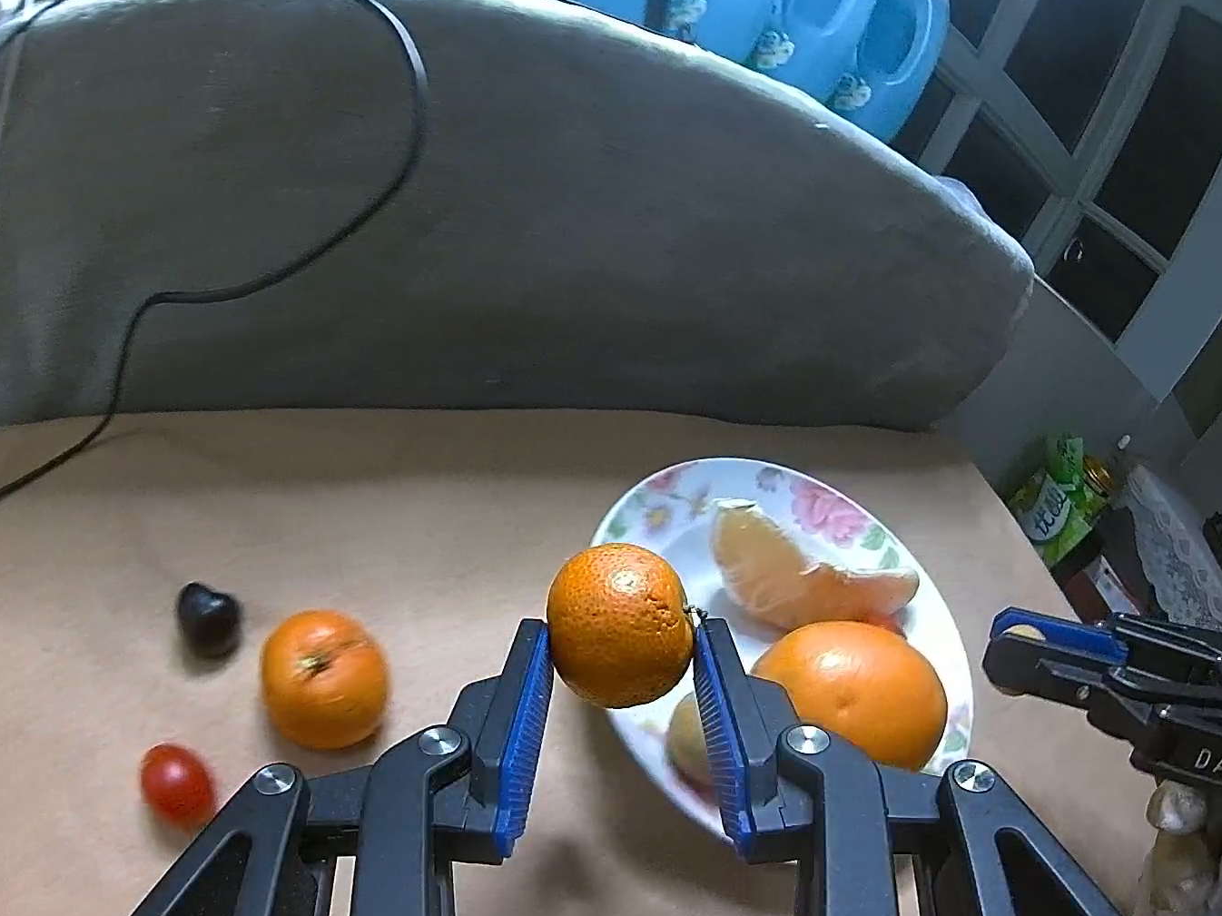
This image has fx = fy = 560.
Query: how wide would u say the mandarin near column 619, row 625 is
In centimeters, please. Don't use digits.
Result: three centimetres
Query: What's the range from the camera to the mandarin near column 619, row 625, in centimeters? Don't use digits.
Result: eleven centimetres
